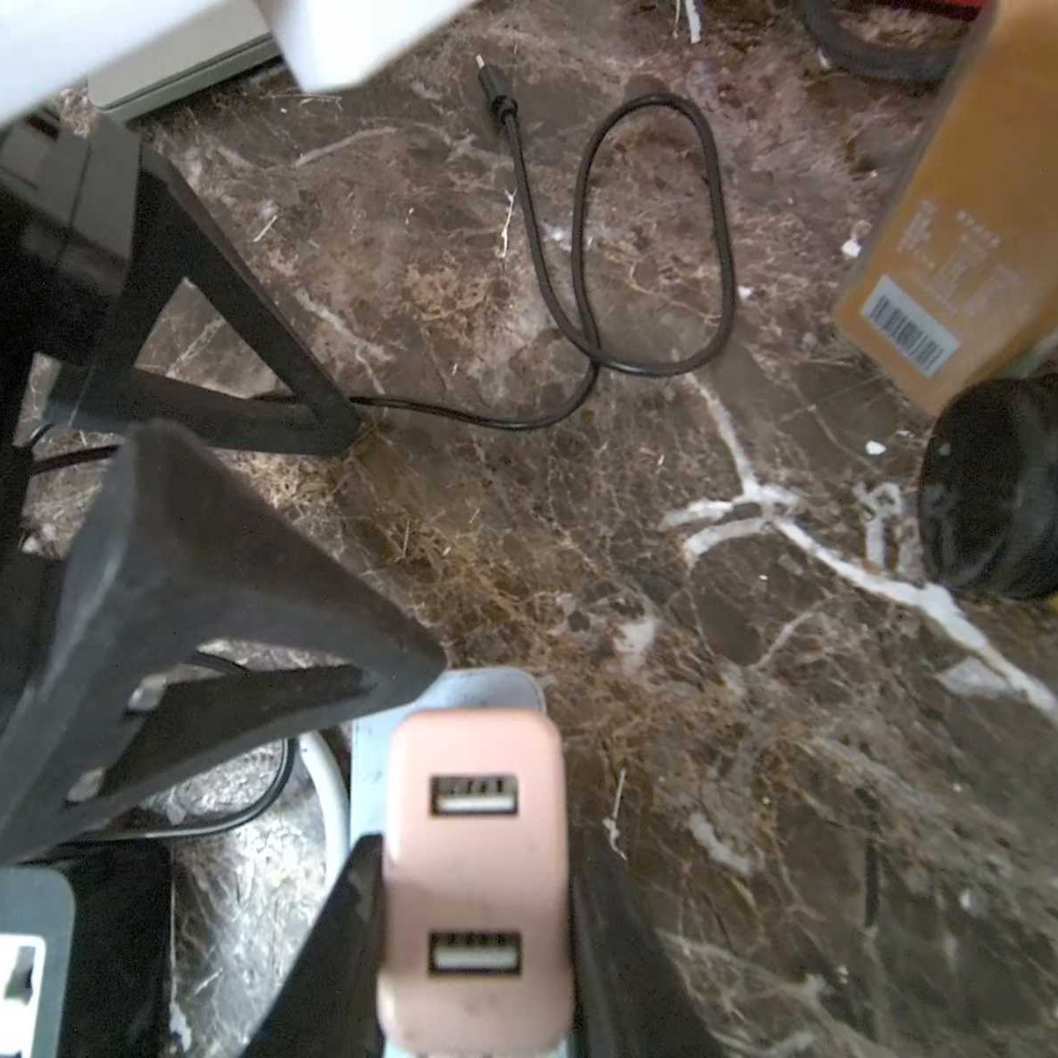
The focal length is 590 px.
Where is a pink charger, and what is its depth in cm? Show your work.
Pixel: (474, 979)
Edge pixels: (384, 882), (568, 882)
Span in the image = 568 - 384 = 184 px
Physical span ≈ 2.4 cm
Depth = focal length · physical span / span in the image = 590 · 2.4 / 184 = 7.7 cm
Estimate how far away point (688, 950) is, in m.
0.135
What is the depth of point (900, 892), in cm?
12.9
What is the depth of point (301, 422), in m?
0.172
